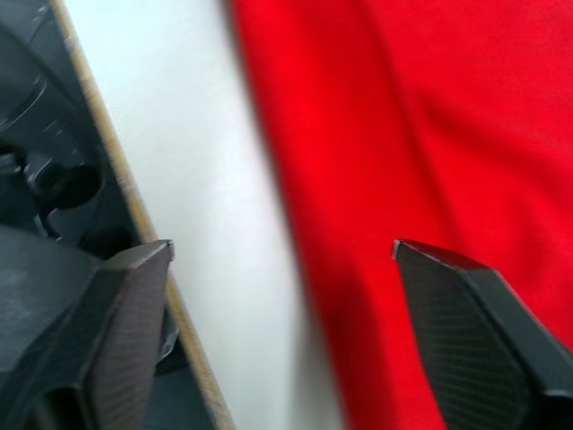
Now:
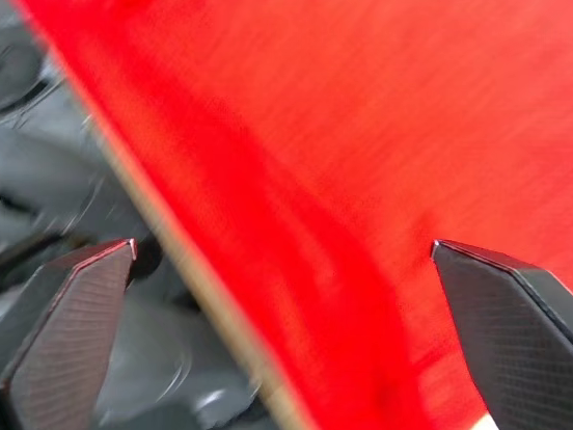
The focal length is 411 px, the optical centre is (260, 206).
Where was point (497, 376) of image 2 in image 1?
on the gripper
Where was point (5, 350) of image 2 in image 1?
on the gripper
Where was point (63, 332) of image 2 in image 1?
on the gripper
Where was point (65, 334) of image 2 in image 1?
on the gripper
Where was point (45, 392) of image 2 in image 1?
on the gripper
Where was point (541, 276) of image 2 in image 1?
on the gripper
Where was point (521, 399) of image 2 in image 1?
on the gripper
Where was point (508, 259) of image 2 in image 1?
on the gripper
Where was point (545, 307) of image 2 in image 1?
on the gripper
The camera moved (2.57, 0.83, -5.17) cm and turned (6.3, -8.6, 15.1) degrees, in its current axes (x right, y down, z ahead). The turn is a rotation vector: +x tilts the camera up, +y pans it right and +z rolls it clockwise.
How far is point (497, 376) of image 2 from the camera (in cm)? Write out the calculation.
Same point in image 1: it moves with the camera, so can't triangulate
Depth by eye ≈ 7.7 cm
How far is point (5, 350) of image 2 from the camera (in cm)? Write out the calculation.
Same point in image 1: it moves with the camera, so can't triangulate
Depth by eye ≈ 5.8 cm
